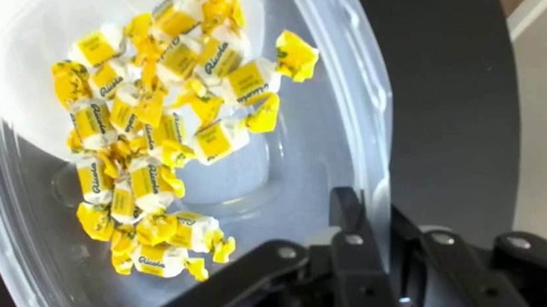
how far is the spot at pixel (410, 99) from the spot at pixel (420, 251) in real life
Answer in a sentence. The segment joining the spot at pixel (420, 251) and the spot at pixel (410, 99) has a length of 30.5 cm.
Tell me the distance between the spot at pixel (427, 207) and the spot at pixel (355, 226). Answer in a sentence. distance from the spot at pixel (427, 207) to the spot at pixel (355, 226) is roughly 33.7 cm
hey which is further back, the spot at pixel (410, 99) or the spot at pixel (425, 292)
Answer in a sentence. In this photo, of the spot at pixel (410, 99) and the spot at pixel (425, 292), the more distant one is the spot at pixel (410, 99).
